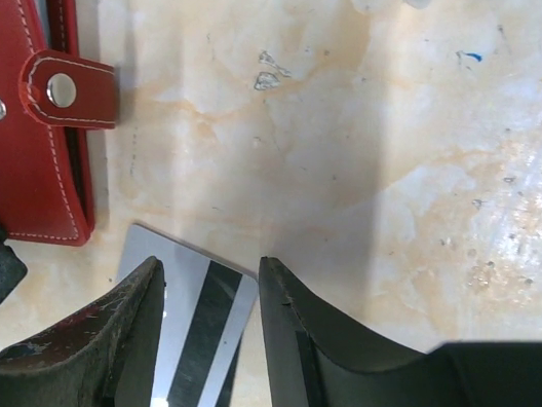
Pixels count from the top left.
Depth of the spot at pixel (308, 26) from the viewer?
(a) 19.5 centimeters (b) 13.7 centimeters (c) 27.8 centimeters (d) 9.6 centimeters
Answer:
b
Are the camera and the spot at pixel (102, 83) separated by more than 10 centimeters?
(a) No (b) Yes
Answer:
b
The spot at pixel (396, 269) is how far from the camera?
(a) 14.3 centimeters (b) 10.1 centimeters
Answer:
a
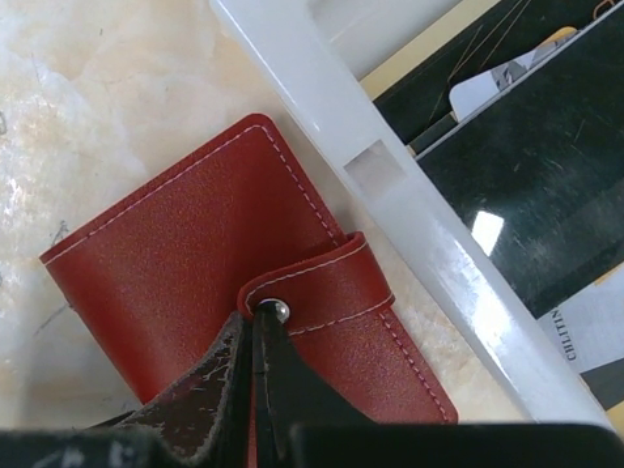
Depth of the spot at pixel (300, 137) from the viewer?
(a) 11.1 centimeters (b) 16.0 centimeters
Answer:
b
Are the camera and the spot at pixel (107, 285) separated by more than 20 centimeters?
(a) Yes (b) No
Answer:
b
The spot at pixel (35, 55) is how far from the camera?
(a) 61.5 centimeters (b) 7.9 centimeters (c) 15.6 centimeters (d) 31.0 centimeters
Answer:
c
